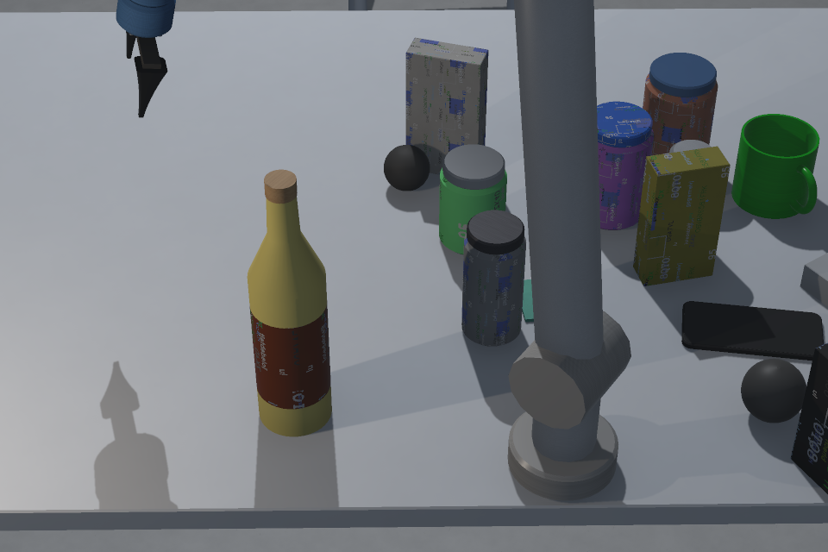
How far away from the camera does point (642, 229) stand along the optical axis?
1.775 meters

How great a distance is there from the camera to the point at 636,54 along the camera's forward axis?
7.144 feet

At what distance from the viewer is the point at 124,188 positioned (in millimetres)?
1943

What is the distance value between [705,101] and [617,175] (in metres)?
0.151

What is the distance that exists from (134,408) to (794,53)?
1.071 m

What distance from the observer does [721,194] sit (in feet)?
5.708

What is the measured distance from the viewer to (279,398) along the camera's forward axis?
158.8 cm

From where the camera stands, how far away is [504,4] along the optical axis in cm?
399.3

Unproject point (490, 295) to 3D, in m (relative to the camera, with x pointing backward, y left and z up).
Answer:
(-1.671, -0.081, -0.021)

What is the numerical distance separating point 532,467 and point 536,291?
0.202m

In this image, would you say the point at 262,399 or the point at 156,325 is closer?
the point at 262,399

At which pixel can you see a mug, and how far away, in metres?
[773,175], 1.859 metres

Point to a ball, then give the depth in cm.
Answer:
(406, 167), 190.0 cm

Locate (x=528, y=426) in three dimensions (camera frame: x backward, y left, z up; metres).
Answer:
(-1.585, -0.115, -0.151)

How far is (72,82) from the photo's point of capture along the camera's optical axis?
2.123 metres

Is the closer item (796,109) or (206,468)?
(206,468)

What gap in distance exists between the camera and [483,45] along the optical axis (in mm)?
2195

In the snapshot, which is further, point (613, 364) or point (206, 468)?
point (206, 468)

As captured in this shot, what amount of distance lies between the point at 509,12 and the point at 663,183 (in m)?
0.633
